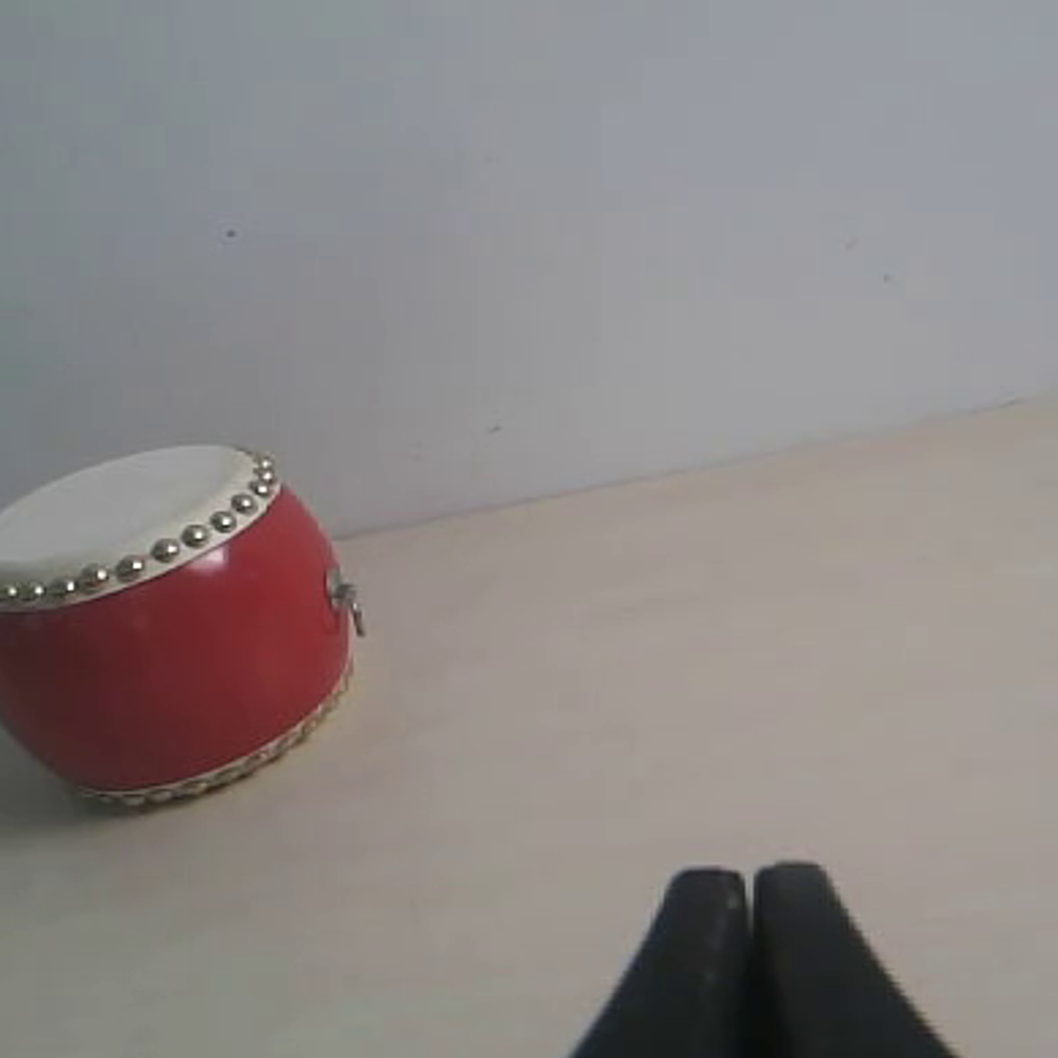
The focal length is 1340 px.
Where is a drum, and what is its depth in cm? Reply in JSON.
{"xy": [161, 613], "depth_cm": 47.8}
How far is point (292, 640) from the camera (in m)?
0.51
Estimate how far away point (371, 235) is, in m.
0.64
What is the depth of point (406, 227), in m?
0.64
